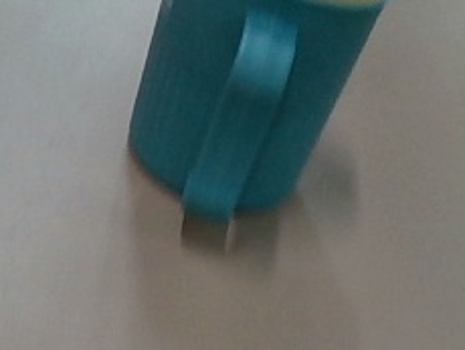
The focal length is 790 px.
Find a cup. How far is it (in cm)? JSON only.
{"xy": [269, 7], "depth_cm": 25.3}
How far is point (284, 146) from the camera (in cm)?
29.4
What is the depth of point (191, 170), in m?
0.30
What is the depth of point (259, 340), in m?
0.27
